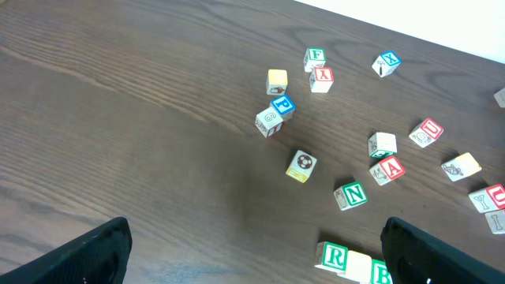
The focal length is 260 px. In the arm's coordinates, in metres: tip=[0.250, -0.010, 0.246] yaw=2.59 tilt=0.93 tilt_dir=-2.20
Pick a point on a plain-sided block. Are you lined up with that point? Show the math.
Plain-sided block: at (461, 166)
Going straight down, the gripper lands at: (230, 259)
Gap right in the image: about 0.336 m
Gap up in the image: about 0.128 m
Image right, in the arm's axes = (cos(yaw), sin(yaw)) = (cos(2.59), sin(2.59)) = (-0.852, 0.524)
Image up, in the arm's axes = (-sin(yaw), cos(yaw)) = (-0.524, -0.852)
Move = gap right * image right + gap up * image up = 0.336 * (-0.852, 0.524) + 0.128 * (-0.524, -0.852) = (-0.353, 0.067) m
Goal = tip + move = (0.250, -0.010) + (-0.353, 0.067) = (-0.103, 0.057) m
Distance to move = sqrt((-0.353)^2 + 0.067^2) = 0.359 m
Lined up (within 0.02 m)? 0.359 >= 0.02, so no
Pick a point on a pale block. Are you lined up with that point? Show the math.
Pale block: at (269, 121)
Going straight down, the gripper lands at: (230, 259)
Gap right in the image: about 0.047 m
Gap up in the image: about 0.187 m
Image right, in the arm's axes = (cos(yaw), sin(yaw)) = (cos(2.59), sin(2.59)) = (-0.852, 0.524)
Image up, in the arm's axes = (-sin(yaw), cos(yaw)) = (-0.524, -0.852)
Move = gap right * image right + gap up * image up = 0.047 * (-0.852, 0.524) + 0.187 * (-0.524, -0.852) = (-0.138, -0.135) m
Goal = tip + move = (0.250, -0.010) + (-0.138, -0.135) = (0.112, -0.145) m
Distance to move = sqrt((-0.138)^2 + (-0.135)^2) = 0.193 m
Lined up (within 0.02 m)? 0.193 >= 0.02, so no
